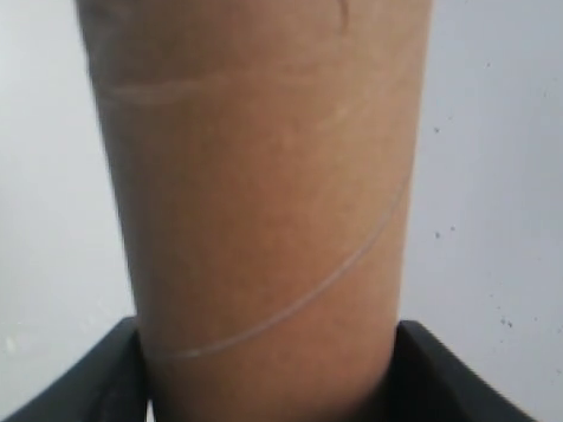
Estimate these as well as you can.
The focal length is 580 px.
Let me know the depth of the spot at pixel (440, 394). (Unit: millimetres) No need to be exact.

Approximately 90 mm

How far does the spot at pixel (279, 343) sit from the spot at pixel (12, 179)? (Unit: millimetres) No need to be exact.

Approximately 680 mm

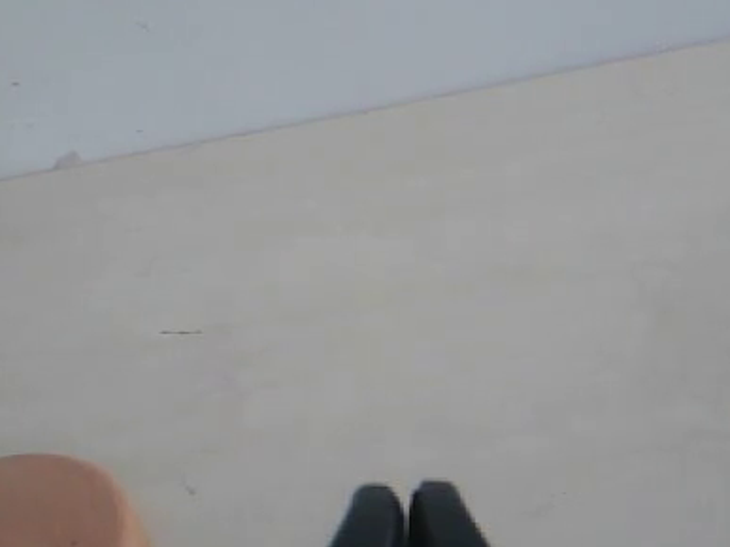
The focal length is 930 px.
Let me know the depth of the spot at pixel (461, 191). (Unit: millimetres) No need to be exact.

Approximately 545 mm

How far does the spot at pixel (604, 148) sit from the spot at pixel (161, 402)? (Unit: millimetres) No need to be exact.

Approximately 300 mm

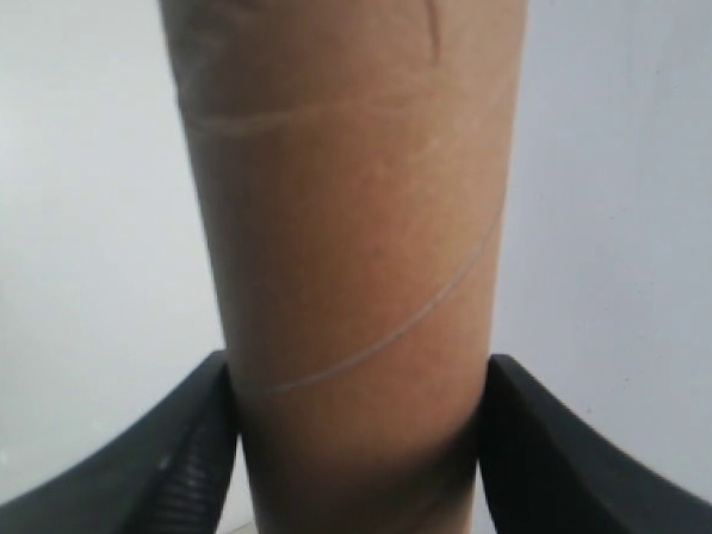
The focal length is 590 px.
Let me know the depth of the spot at pixel (705, 522). (Unit: millimetres) No need to be exact.

Approximately 66 mm

How far does the spot at pixel (259, 216) sit from the spot at pixel (369, 341)? (Unit: millimetres) No need to be exact.

Approximately 24 mm

